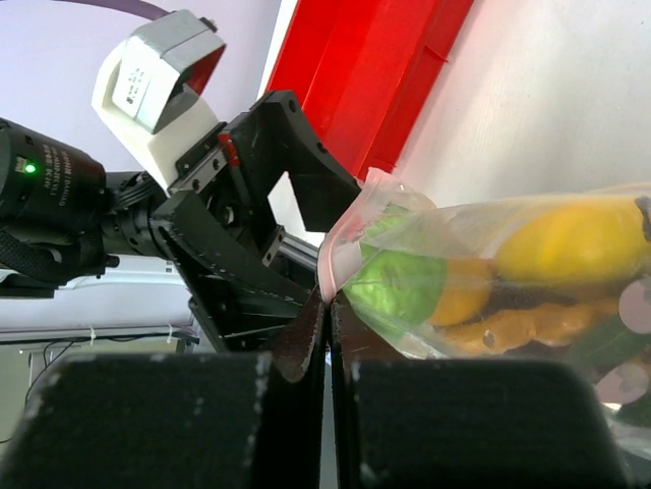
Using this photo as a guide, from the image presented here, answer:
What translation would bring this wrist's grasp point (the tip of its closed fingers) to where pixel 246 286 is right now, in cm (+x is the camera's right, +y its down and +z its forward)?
(-3.8, 0.2, 3.9)

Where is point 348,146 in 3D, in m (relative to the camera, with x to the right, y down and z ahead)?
(0.028, -0.158, 0.621)

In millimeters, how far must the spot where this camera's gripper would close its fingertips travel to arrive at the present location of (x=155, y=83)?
117

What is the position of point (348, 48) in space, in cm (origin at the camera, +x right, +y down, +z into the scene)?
(2.9, -32.1, 63.8)

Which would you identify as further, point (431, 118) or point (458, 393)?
point (431, 118)

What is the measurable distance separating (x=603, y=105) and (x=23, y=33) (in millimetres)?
805

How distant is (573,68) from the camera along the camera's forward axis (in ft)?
1.283

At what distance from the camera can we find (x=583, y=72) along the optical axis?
0.385 meters

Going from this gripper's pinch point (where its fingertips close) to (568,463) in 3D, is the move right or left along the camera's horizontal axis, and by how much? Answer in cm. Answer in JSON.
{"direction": "right", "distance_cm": 1.9}

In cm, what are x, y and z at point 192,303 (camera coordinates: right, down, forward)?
(-6.8, 2.7, 19.7)

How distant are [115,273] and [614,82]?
2.807ft

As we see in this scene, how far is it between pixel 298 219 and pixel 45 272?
19.12 inches

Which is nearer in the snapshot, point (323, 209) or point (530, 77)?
point (323, 209)

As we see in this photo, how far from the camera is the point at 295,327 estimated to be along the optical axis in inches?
4.08

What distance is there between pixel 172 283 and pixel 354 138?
1.783 ft

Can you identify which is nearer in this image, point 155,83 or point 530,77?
point 155,83

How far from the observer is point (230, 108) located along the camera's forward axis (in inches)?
34.03

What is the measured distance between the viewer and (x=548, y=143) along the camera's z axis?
0.403 m

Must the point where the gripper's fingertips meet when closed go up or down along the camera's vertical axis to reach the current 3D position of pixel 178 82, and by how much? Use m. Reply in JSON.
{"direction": "up", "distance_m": 0.089}

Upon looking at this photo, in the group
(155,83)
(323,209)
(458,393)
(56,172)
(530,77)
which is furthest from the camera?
(530,77)

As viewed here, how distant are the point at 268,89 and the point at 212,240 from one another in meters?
0.562

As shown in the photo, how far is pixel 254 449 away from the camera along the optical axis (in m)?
0.032

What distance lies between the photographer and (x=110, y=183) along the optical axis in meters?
0.232

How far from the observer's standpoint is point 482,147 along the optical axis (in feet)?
1.500

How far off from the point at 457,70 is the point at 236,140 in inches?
14.67

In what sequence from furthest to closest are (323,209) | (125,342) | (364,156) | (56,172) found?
(125,342), (364,156), (323,209), (56,172)

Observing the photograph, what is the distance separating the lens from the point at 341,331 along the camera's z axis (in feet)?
0.324
